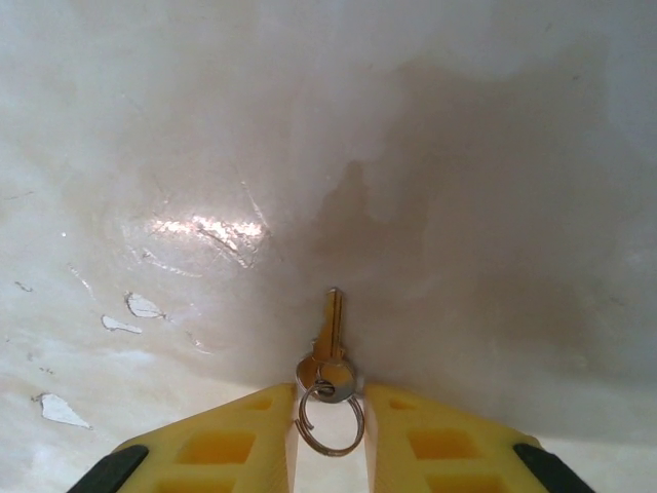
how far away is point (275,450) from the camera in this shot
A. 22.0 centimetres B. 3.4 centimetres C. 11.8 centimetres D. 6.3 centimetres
D.
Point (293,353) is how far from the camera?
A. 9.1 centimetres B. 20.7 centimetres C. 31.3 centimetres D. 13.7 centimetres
A.
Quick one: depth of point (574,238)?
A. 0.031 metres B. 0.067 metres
B.
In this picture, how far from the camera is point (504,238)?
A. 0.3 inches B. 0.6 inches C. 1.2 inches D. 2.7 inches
D.
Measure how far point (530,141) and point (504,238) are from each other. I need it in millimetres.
17 millimetres
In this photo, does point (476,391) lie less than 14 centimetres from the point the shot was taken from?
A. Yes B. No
A.
